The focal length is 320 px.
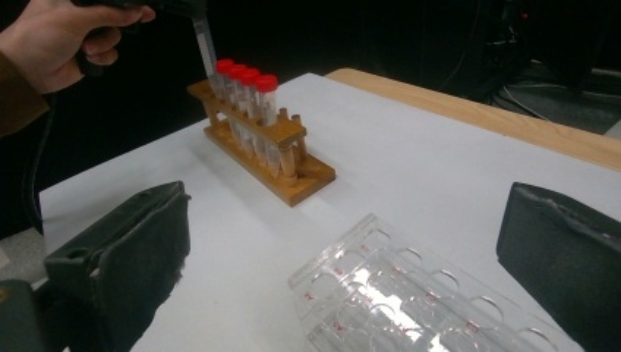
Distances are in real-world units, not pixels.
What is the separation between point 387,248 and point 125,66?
3.345 feet

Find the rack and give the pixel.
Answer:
(271, 154)

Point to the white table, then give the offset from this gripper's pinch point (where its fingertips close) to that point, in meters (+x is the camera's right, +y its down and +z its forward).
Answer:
(409, 169), offset (0.107, -0.014, 0.258)

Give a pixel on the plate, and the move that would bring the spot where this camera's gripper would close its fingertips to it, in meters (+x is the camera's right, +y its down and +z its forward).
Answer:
[409, 301], offset (0.046, 0.063, 0.063)

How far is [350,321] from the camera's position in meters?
0.17

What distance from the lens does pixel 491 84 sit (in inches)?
63.27

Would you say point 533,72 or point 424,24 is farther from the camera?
point 533,72

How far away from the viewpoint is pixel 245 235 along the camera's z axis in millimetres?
329

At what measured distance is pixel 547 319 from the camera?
22.1cm

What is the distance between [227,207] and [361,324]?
0.24 meters

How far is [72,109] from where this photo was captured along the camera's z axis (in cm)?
90.0

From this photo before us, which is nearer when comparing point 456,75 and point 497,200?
point 497,200

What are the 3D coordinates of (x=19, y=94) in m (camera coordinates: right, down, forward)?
(-0.273, -0.076, 0.297)

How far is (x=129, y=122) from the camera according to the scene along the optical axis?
1001 mm

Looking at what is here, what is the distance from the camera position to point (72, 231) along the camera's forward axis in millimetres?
376

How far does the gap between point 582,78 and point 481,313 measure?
162.7 centimetres

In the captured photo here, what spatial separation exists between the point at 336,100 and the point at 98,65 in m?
0.34

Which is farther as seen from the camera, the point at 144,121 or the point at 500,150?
the point at 144,121

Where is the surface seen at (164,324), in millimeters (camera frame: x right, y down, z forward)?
(-121, 124, 263)

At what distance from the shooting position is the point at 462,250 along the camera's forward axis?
0.901 ft
